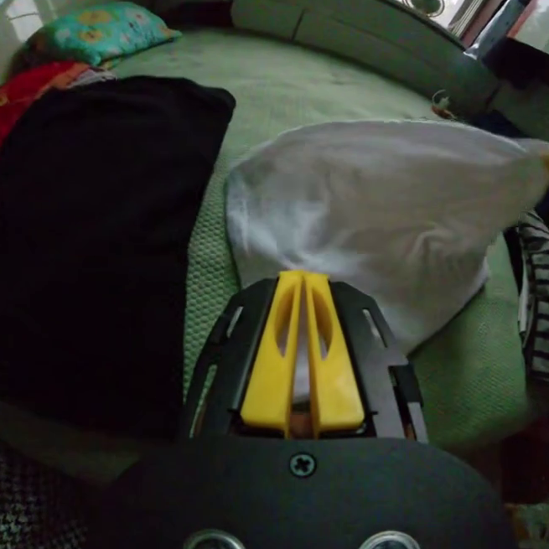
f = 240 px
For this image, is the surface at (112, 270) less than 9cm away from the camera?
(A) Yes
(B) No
B
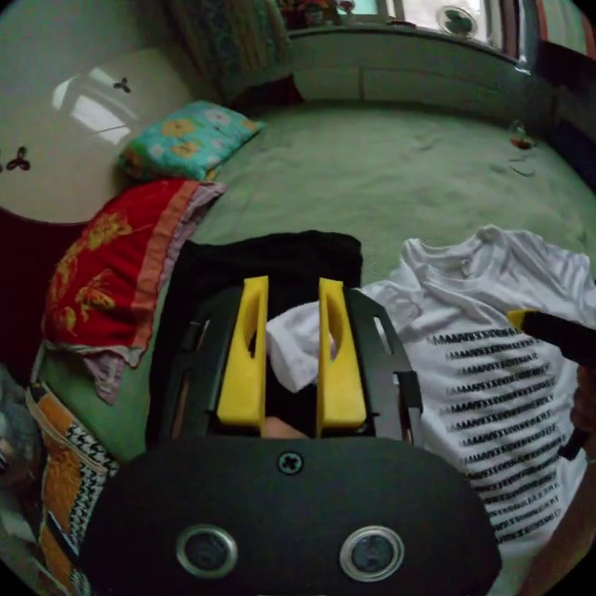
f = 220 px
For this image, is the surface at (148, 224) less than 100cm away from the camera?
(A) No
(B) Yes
B
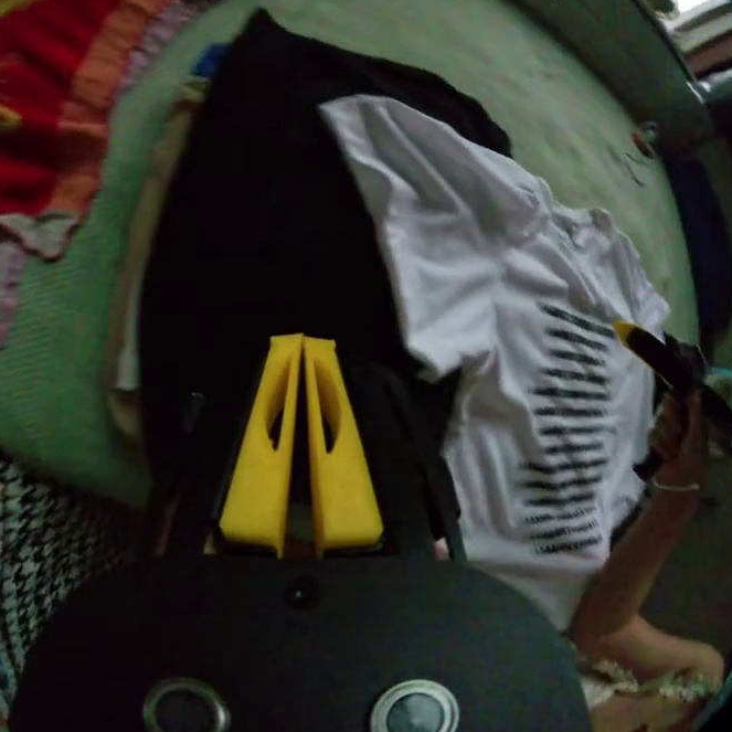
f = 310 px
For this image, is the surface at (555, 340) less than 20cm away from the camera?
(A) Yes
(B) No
B
